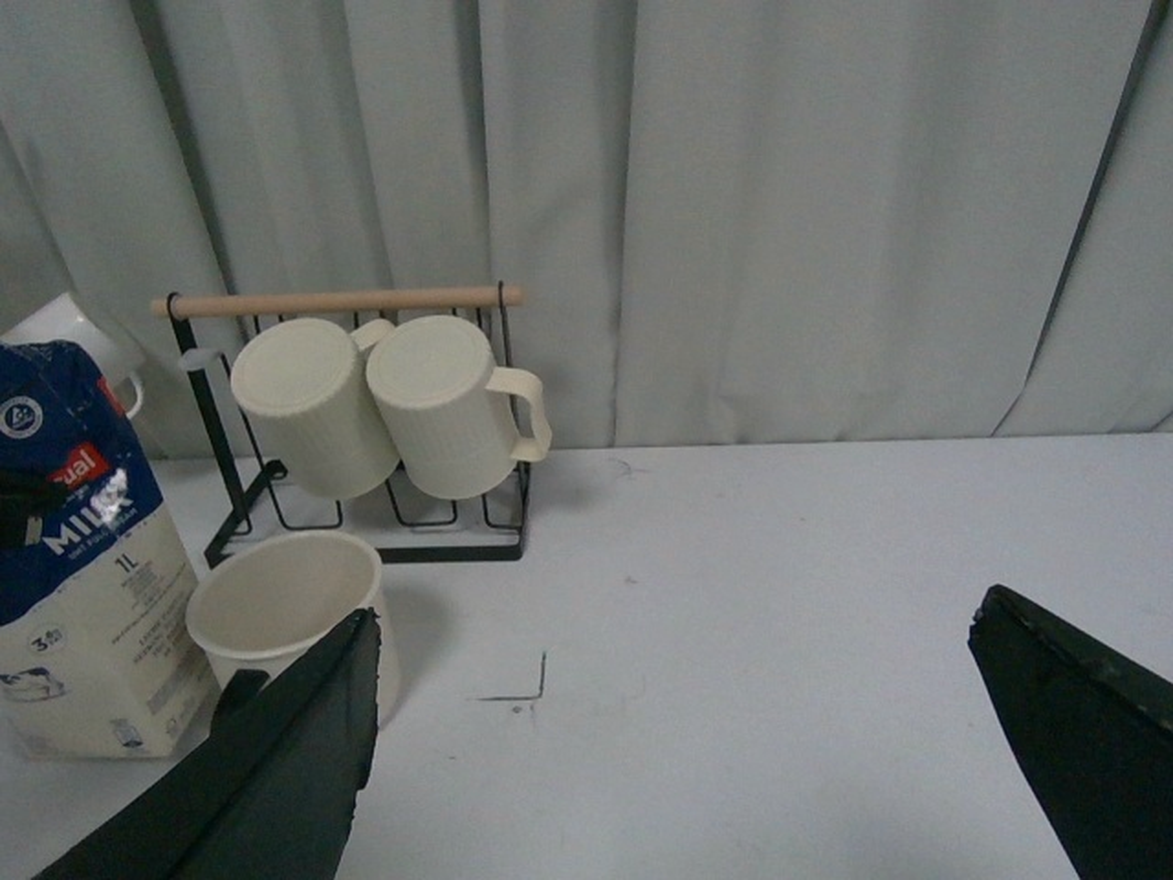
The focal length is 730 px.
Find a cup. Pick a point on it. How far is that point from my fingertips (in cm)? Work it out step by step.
Where the fingertips would meet: pixel (644, 612), depth ≈ 10.0 cm
Cup: pixel (437, 384), depth ≈ 41.8 cm
Ahead = object depth - fingertip depth = 41.8 - 10.0 = 31.8 cm
Right of the fingertips ≈ -9.4 cm
Down from the fingertips ≈ -6.0 cm
Total distance = √(ahead² + right² + down²) = √(31.8² + (-9.4)² + (-6.0)²) = 33.7 cm
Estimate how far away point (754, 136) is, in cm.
47.9
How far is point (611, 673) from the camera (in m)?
0.425
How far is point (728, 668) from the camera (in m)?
0.427
